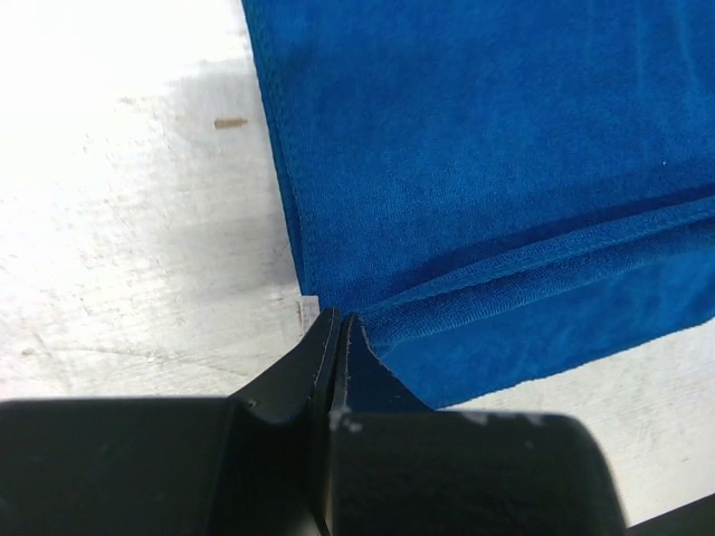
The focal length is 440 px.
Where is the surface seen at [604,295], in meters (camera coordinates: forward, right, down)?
(0.237, 0.136, 0.012)

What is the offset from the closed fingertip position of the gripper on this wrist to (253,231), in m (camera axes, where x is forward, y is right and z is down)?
(0.036, -0.038, -0.035)

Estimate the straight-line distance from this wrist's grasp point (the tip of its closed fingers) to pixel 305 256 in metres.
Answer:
0.047

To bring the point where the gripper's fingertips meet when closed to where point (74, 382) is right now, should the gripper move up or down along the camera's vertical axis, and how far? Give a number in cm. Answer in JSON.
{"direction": "down", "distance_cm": 3.0}

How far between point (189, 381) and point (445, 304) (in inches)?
4.82

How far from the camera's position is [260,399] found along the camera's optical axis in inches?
3.00

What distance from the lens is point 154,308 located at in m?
0.185

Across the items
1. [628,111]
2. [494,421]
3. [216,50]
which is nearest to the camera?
[494,421]

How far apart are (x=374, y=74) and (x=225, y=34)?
5.7 cm

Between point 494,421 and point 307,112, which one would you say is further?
point 307,112

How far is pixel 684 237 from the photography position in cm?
22.7

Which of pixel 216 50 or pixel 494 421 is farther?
pixel 216 50

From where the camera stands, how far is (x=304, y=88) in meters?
0.165

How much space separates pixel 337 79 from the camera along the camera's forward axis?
16.7 cm

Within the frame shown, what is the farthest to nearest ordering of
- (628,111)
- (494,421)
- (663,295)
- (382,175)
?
(663,295), (628,111), (382,175), (494,421)

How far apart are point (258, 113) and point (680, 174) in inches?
8.23

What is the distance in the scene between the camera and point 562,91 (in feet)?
0.635

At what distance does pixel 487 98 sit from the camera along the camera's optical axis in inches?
7.33

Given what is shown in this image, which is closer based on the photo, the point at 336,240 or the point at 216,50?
the point at 216,50

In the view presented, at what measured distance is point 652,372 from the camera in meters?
0.293

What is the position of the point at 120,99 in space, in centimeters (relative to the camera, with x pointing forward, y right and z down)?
(15.5, -8.4, -6.2)

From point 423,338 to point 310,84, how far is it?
0.416ft

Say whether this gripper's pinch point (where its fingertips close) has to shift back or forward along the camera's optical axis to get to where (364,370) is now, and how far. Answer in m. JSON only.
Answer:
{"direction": "back", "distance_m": 0.056}

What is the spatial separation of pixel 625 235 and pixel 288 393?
0.665 feet

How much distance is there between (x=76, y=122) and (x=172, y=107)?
0.033m

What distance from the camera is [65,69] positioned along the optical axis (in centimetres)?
14.8

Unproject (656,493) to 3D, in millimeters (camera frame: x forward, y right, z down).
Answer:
(348, 241, 176)
